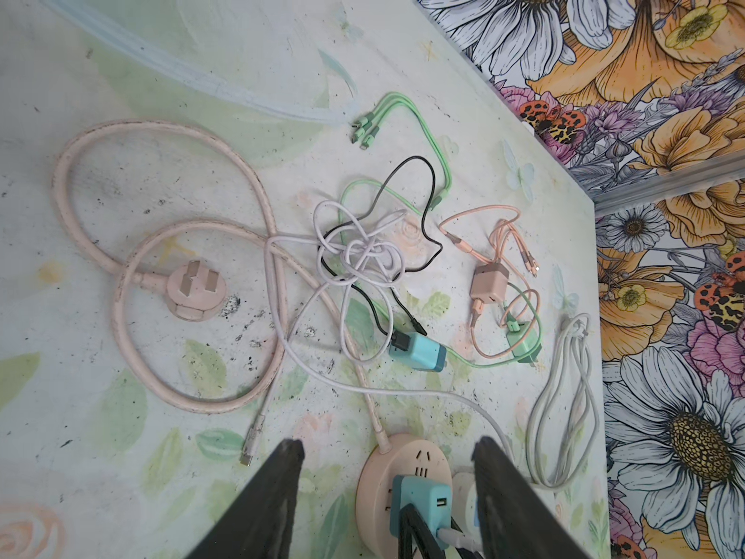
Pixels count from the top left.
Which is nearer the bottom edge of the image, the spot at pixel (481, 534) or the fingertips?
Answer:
The spot at pixel (481, 534)
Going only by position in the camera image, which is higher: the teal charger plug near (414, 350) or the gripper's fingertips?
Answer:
The teal charger plug near (414, 350)
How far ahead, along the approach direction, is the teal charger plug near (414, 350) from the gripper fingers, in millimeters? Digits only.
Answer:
188
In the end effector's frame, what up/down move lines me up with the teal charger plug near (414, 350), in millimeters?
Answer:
down by 114
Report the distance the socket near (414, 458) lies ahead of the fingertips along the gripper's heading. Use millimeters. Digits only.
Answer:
139
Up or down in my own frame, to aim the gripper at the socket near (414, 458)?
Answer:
down
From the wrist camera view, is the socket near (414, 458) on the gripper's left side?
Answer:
No
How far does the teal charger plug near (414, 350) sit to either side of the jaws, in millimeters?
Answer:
right by 28
